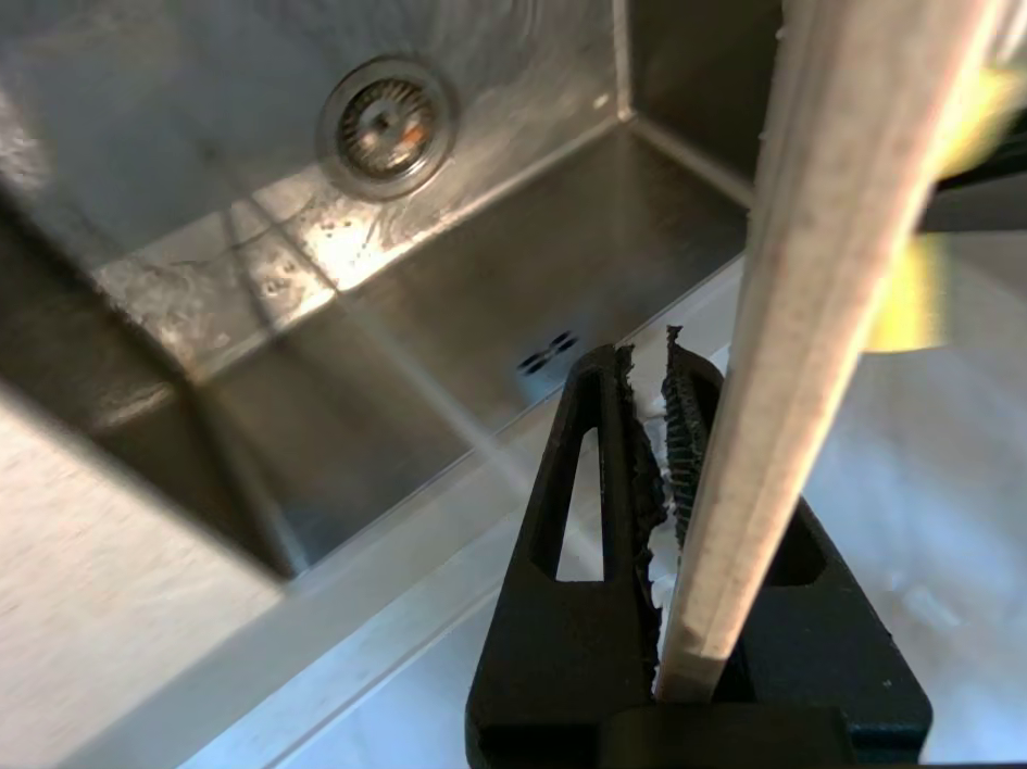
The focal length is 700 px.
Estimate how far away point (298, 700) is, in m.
0.51
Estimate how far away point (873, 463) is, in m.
0.59
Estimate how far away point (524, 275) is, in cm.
60.0
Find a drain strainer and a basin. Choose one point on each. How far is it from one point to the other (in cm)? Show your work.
Drain strainer: at (388, 110), depth ≈ 52.9 cm
Basin: at (282, 224), depth ≈ 53.0 cm
Difference across the image ≈ 11.8 cm
Depth difference = 53.0 − 52.9 = 0.1 cm
Straight-line distance = √(difference across the image² + depth difference²) = √(11.8² + 0.1²) = 11.8 cm
